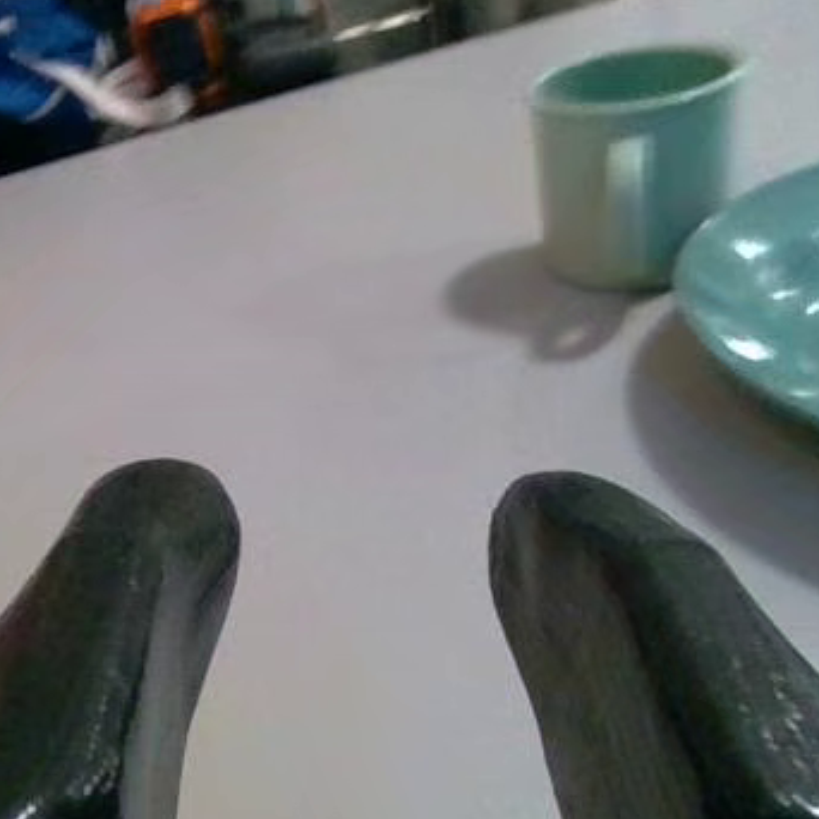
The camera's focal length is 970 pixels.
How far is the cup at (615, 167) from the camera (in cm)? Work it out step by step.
True size ≈ 7.0 cm
Edges: (537, 167), (726, 167)
Size in pixels = 726 - 537 = 189 px
Depth = focal length * true size / size in pixels = 970 * 7.0 / 189 = 35.9 cm
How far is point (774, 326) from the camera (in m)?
0.324
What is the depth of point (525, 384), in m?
0.353
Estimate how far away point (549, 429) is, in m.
0.326
